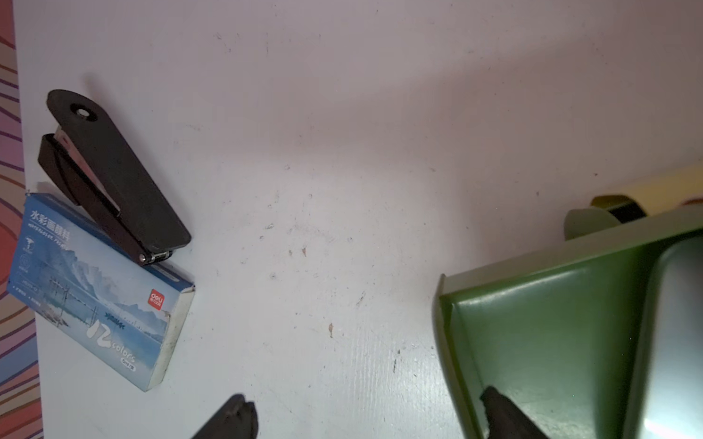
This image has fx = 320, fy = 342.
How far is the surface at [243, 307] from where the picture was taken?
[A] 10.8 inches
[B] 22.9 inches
A
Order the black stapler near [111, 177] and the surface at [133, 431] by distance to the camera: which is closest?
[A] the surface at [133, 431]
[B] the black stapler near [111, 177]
B
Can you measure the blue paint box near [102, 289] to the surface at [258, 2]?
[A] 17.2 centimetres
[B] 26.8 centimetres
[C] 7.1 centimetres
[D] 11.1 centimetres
B
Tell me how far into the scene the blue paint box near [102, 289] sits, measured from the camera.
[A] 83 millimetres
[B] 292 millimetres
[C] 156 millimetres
B
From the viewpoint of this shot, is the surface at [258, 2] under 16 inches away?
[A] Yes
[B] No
A
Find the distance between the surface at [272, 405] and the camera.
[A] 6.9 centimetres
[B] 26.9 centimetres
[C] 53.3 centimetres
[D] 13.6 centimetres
B
